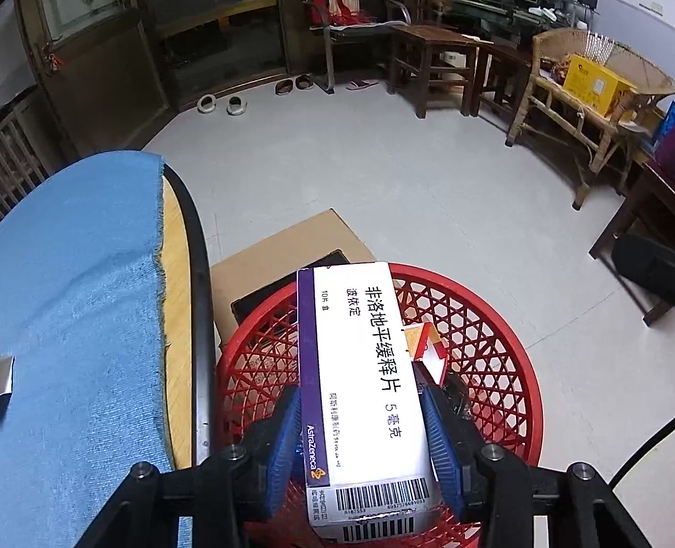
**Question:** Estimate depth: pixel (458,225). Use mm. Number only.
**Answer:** 1063

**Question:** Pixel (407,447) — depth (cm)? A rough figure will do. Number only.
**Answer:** 9

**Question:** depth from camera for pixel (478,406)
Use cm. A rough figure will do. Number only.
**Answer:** 24

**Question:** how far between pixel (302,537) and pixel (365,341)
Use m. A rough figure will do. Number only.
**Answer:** 0.16

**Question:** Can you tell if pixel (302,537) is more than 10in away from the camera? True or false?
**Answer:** False.

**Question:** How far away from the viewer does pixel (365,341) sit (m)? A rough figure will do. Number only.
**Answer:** 0.12

